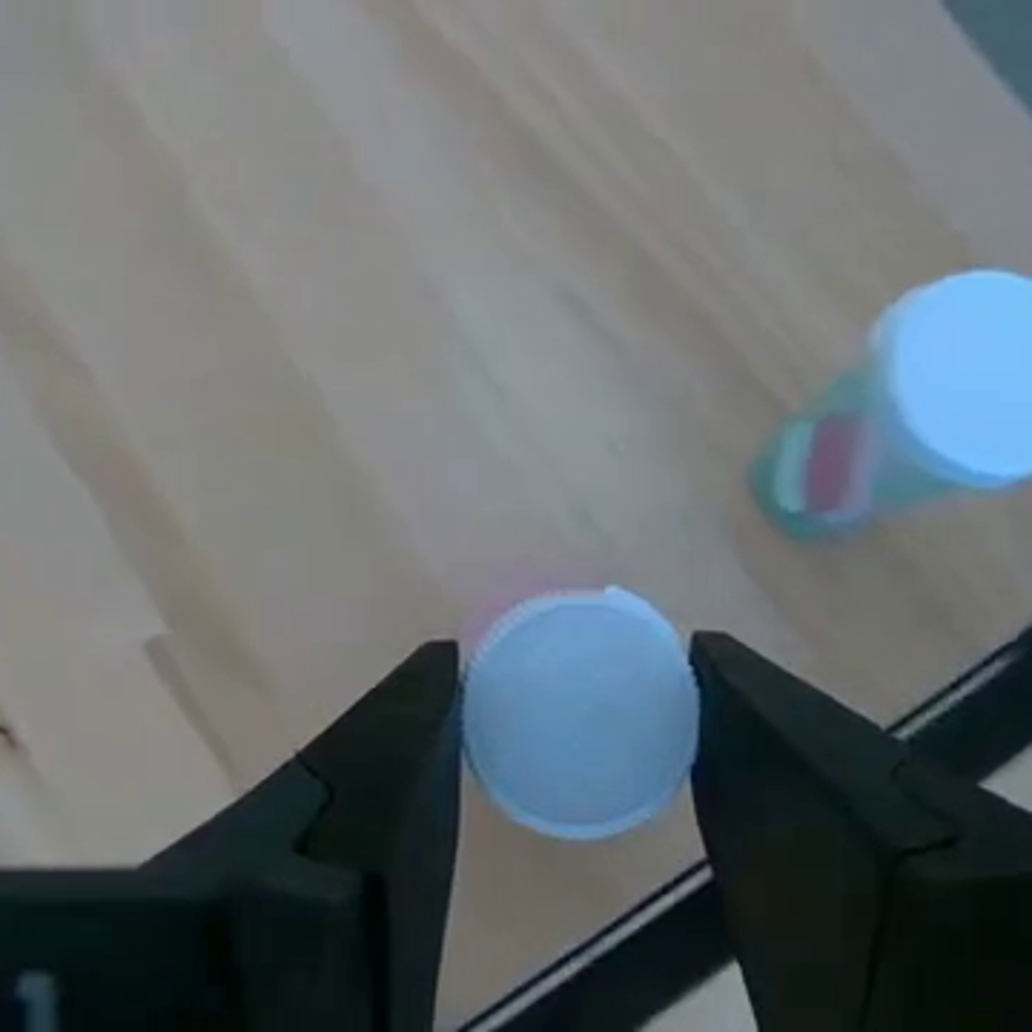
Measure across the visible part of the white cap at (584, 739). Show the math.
True size ≈ 2.6 cm
Opposite edges: (568, 593), (595, 838)
Size in the image = √((595 - 568)² + (838 - 593)²) = 246 px
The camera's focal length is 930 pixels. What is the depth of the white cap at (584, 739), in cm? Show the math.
Depth = focal length · true size / size in the image = 930 · 2.6 / 246 = 9.8 cm
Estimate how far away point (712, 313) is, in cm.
17.5
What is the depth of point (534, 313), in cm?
17.5
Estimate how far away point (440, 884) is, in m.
0.099
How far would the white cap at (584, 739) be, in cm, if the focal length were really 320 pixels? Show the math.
Depth = focal length · true size / size in the image = 320 · 2.6 / 246 = 3.4 cm
